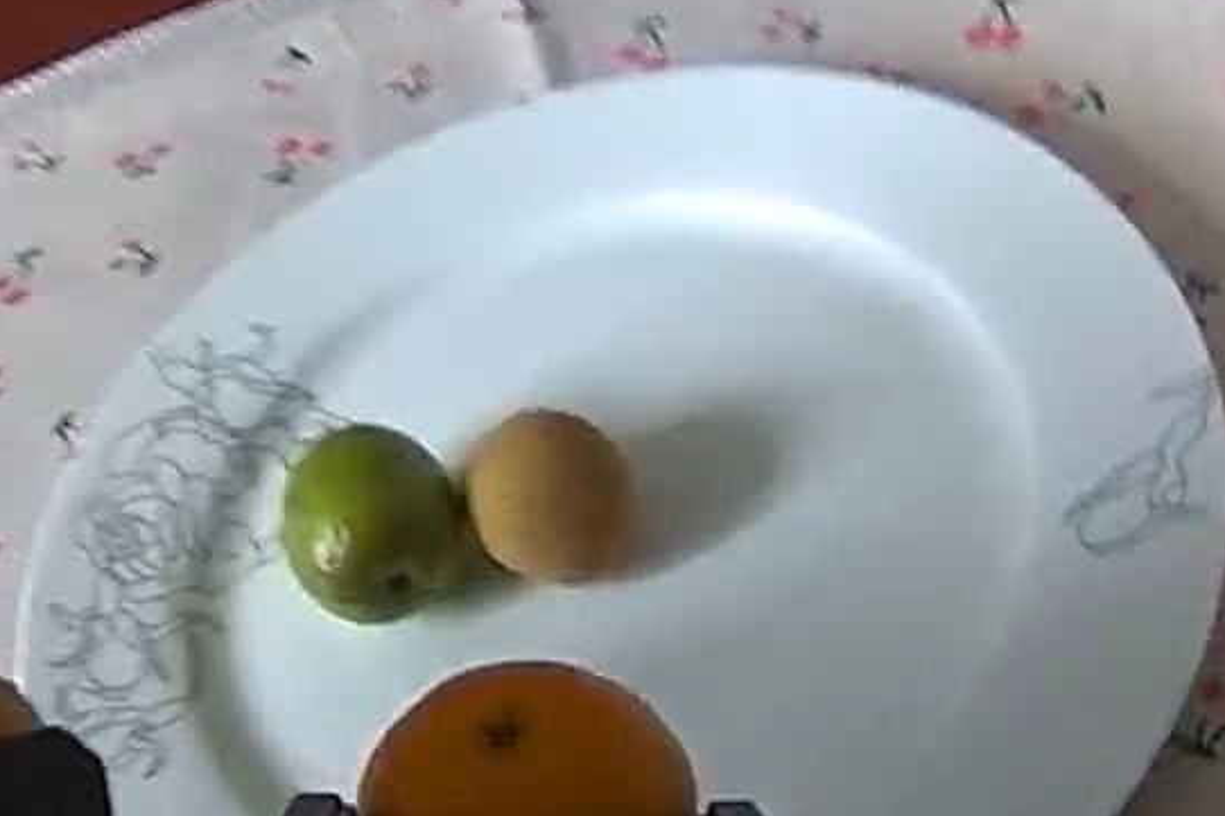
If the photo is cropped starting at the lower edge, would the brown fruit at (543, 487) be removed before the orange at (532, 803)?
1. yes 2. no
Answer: 2
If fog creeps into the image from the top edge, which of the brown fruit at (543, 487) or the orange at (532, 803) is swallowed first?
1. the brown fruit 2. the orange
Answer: 1
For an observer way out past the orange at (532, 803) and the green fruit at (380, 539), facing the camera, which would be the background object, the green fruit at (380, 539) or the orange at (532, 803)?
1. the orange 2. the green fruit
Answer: 1
